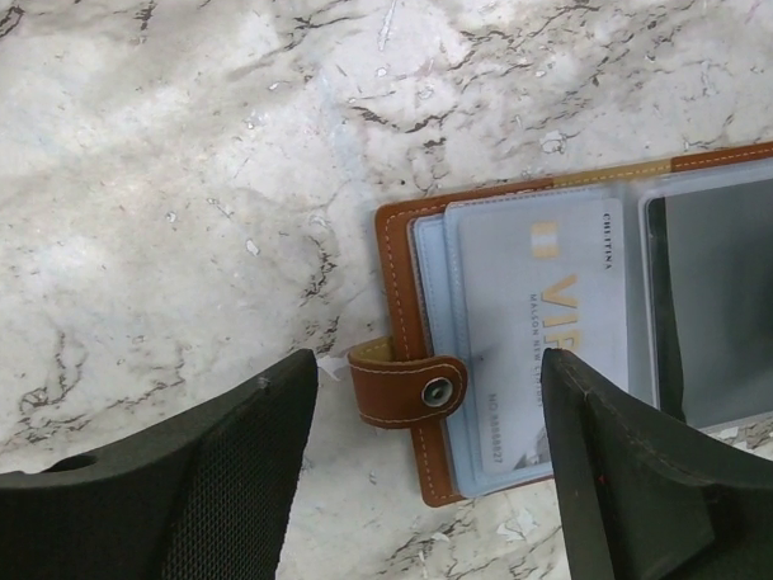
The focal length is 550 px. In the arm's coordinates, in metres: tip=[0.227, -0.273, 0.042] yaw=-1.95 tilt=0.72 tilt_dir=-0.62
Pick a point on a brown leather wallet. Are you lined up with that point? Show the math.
Brown leather wallet: pixel (404, 375)
Spot straight below the gripper: (417, 341)
Offset right in the picture ≈ -0.006 m
Offset up in the picture ≈ -0.007 m
Picture right, in the arm's axes = (cos(yaw), sin(yaw)) = (cos(-1.95), sin(-1.95)) = (-0.370, -0.929)
Picture up, in the arm's axes = (-sin(yaw), cos(yaw)) = (0.929, -0.370)
Move = offset right × picture right + offset up × picture up = -0.006 × (-0.370, -0.929) + (-0.007) × (0.929, -0.370) = (-0.004, 0.008) m
New position = tip + move = (0.227, -0.273) + (-0.004, 0.008) = (0.223, -0.265) m
Length of the move = √((-0.004)² + 0.008²) = 0.009 m
Lined up (within 0.02 m)? 0.009 < 0.02, so yes
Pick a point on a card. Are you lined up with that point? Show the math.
Card: pixel (542, 250)
Spot straight below the gripper: (417, 341)
Offset right in the picture ≈ 0.039 m
Offset up in the picture ≈ 0.027 m
Picture right, in the arm's axes = (cos(yaw), sin(yaw)) = (cos(-1.95), sin(-1.95)) = (-0.370, -0.929)
Picture up, in the arm's axes = (-sin(yaw), cos(yaw)) = (0.929, -0.370)
Move = offset right × picture right + offset up × picture up = 0.039 × (-0.370, -0.929) + 0.027 × (0.929, -0.370) = (0.011, -0.046) m
New position = tip + move = (0.227, -0.273) + (0.011, -0.046) = (0.238, -0.319) m
Length of the move = √(0.011² + (-0.046)²) = 0.047 m
Lined up (within 0.02 m)? 0.047 ≥ 0.02, so no
